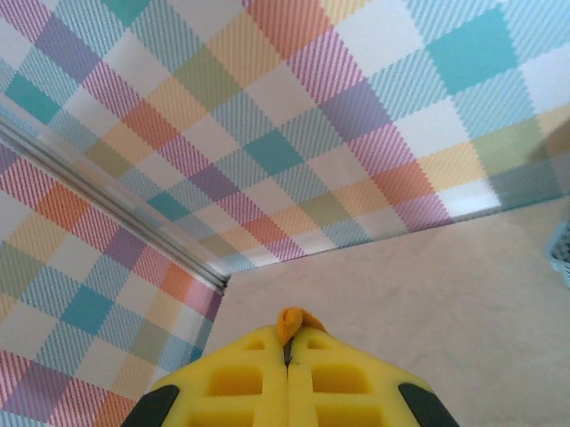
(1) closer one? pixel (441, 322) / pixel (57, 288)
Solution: pixel (441, 322)
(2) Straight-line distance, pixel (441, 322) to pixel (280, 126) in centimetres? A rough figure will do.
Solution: 43
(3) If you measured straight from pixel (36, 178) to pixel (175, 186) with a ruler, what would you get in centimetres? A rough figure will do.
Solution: 31
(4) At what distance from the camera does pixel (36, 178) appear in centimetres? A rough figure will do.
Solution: 78
